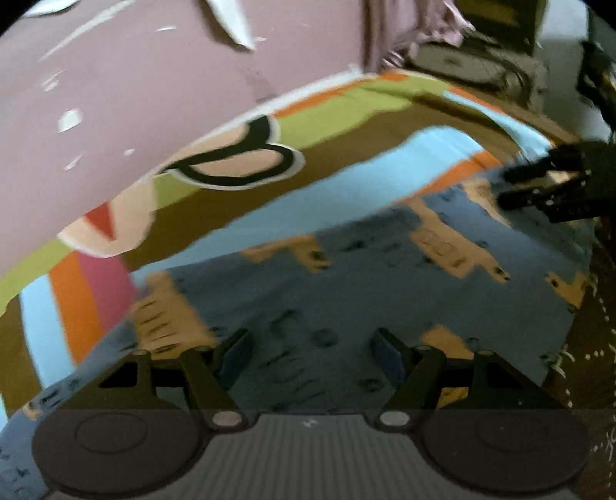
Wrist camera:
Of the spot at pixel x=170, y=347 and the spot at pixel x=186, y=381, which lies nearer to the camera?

the spot at pixel x=186, y=381

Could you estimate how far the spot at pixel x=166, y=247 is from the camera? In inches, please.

8.2 inches

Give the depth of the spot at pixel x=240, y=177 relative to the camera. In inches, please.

10.2 inches

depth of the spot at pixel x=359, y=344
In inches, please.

6.1 inches

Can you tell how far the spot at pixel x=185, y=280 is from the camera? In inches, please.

6.9 inches

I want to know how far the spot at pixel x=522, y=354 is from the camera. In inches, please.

5.5 inches

